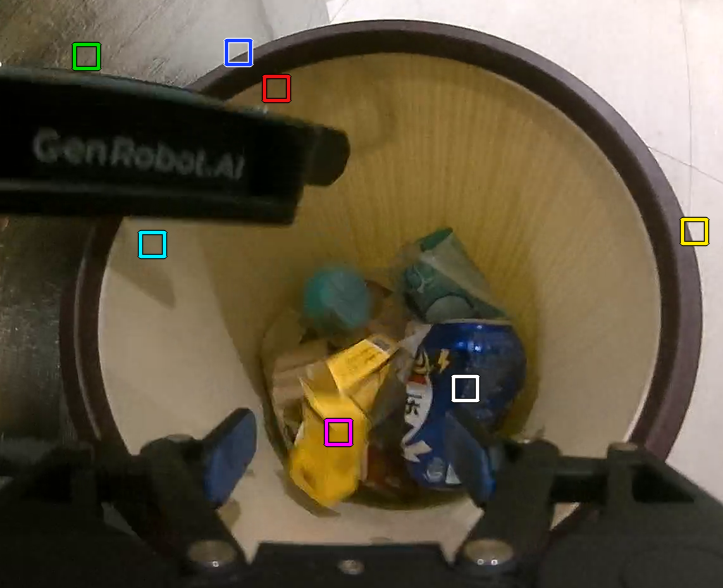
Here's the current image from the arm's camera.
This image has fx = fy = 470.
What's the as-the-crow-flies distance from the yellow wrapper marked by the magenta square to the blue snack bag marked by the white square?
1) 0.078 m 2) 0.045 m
1) 0.078 m
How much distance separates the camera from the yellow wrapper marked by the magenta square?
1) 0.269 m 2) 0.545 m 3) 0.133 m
1) 0.269 m
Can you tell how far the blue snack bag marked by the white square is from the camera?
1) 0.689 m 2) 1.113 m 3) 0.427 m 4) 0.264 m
4) 0.264 m
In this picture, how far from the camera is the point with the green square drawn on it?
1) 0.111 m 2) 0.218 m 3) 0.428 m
2) 0.218 m
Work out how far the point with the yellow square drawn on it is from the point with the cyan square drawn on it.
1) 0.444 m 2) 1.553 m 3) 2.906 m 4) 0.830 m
4) 0.830 m
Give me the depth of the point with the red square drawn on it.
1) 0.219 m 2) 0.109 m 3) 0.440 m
1) 0.219 m
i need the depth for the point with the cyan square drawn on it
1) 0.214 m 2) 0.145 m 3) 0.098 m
1) 0.214 m
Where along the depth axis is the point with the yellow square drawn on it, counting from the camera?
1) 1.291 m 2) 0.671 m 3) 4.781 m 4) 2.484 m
2) 0.671 m
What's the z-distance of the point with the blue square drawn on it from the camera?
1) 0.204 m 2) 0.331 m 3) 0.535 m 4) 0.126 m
2) 0.331 m
